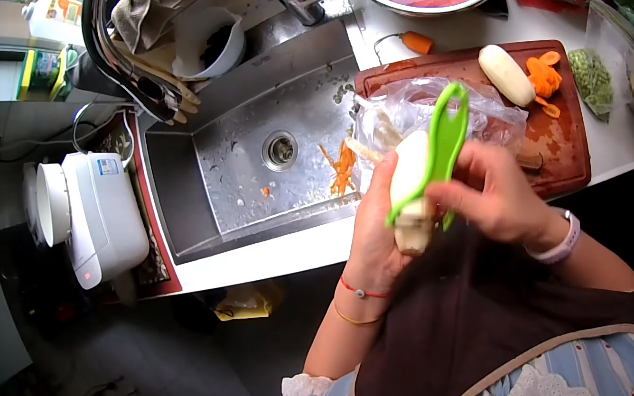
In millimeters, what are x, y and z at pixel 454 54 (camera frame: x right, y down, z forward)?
(223, -249, 414)

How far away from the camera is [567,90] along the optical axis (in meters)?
0.340

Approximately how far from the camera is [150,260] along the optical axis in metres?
0.758

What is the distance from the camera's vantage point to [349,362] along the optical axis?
303mm

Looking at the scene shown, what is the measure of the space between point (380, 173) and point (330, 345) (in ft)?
0.680

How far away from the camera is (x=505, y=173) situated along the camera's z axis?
18.6 centimetres

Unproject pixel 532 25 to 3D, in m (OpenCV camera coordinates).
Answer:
(0.377, -0.328, 0.359)

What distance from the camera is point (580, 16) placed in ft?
1.009

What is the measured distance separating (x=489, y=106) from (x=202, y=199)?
838 millimetres

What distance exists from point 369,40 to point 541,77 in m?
0.314

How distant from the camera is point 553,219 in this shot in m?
0.185

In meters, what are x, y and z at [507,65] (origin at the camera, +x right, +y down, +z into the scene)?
(0.280, -0.207, 0.343)

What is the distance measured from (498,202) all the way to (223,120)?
0.800 meters

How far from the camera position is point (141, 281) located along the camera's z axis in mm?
791

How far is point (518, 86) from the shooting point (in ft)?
1.127

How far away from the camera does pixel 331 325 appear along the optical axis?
1.036ft

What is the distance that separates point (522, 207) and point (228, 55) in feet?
1.691

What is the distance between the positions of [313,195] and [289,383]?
1.754 feet
